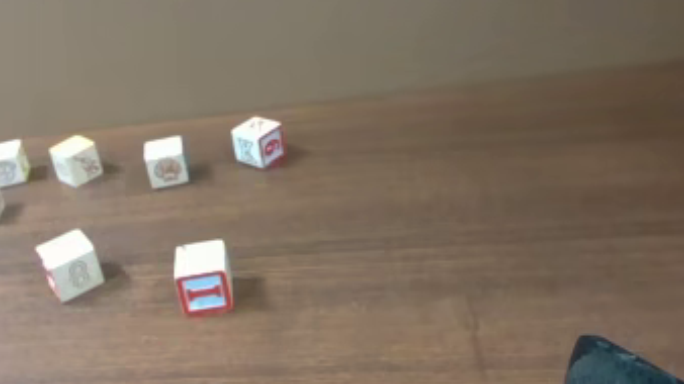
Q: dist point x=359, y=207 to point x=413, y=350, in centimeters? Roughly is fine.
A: I'd say 14cm.
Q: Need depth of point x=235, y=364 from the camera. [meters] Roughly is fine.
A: 0.35m from the camera.
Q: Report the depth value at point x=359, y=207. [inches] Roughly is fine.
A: Depth: 19in.
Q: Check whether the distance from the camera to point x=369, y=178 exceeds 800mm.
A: no
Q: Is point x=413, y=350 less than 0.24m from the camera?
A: no
